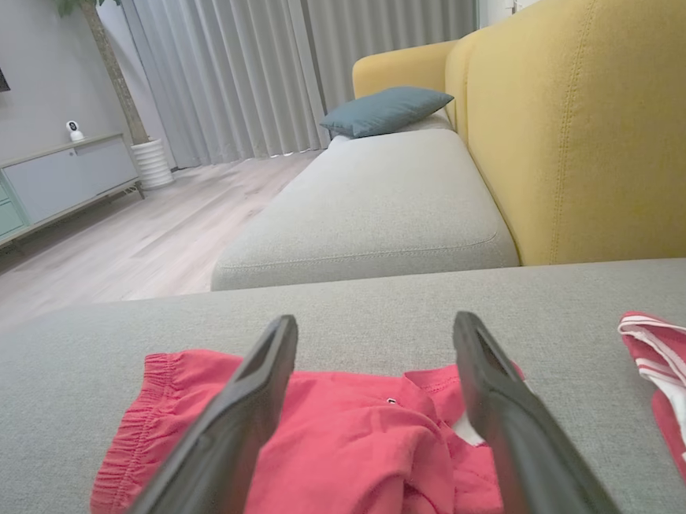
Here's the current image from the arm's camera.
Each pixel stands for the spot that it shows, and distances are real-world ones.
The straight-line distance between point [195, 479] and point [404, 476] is 124 mm.
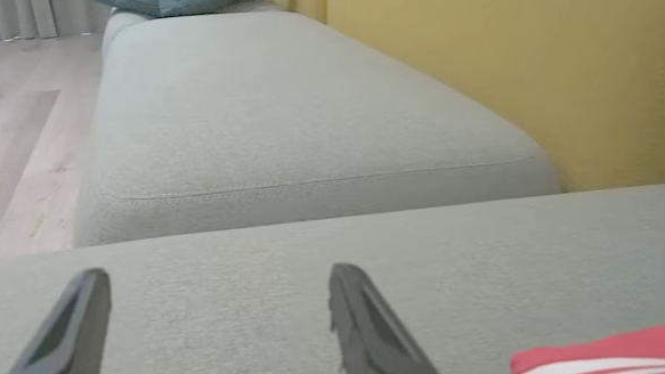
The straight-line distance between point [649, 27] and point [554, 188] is 192 mm.
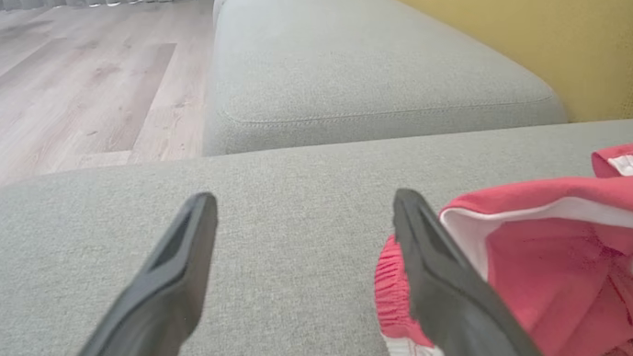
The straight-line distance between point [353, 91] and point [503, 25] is 439 mm.
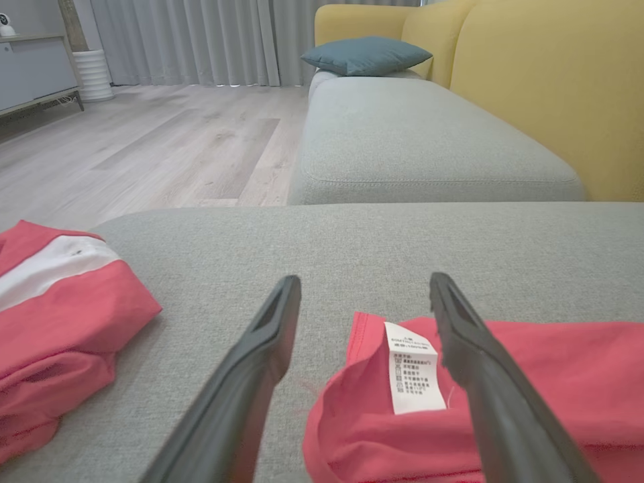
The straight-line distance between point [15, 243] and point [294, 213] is 238 mm.
